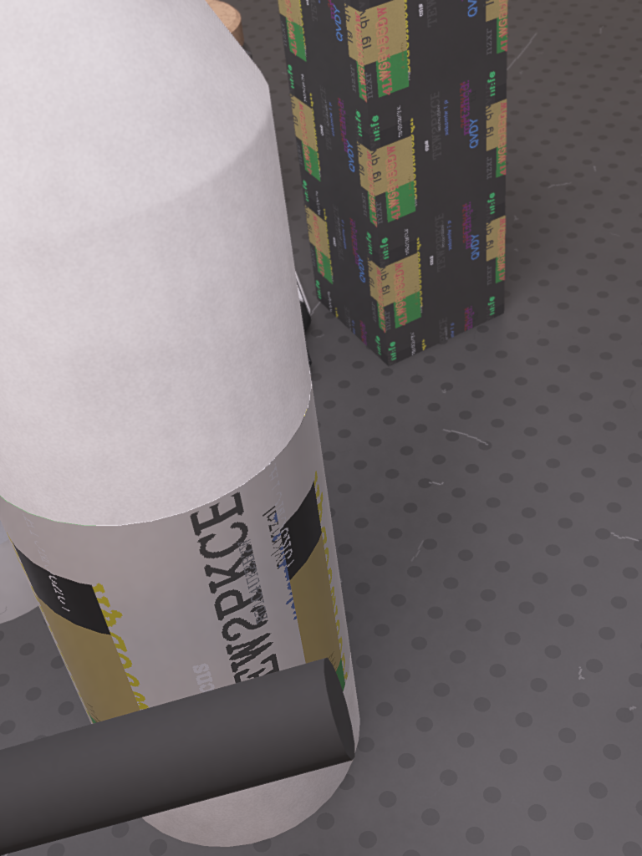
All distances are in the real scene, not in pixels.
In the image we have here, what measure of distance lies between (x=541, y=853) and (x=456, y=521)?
14.2 centimetres

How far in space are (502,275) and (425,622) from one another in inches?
7.59

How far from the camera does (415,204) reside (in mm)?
474

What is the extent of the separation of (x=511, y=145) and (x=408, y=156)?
23.1cm

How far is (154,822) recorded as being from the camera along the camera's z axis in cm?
35.9

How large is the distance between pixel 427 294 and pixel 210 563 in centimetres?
27.2

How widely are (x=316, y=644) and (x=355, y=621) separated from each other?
0.103m

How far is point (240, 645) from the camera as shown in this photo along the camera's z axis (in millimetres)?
289

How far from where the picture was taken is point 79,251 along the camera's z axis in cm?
20.1

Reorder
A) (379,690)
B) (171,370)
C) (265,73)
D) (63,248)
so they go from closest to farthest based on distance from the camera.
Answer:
(63,248) → (171,370) → (379,690) → (265,73)

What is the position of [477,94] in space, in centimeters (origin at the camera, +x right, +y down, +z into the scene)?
(6.5, -13.9, 45.7)

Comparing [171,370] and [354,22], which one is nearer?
[171,370]

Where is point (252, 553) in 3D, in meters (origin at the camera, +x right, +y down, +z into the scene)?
(-0.017, 0.031, 0.271)

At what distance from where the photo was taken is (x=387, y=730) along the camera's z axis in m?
0.380

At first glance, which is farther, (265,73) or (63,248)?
(265,73)

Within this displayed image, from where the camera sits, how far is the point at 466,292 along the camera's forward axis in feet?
1.710

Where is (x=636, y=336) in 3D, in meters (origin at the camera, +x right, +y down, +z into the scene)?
(0.150, -0.044, 0.521)

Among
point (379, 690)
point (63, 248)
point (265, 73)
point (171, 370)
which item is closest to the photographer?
point (63, 248)

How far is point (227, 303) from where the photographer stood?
226 mm

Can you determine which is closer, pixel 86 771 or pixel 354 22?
pixel 86 771

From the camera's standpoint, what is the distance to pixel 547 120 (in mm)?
683

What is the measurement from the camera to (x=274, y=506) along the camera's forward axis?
269 millimetres

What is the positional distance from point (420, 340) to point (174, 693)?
0.269 metres
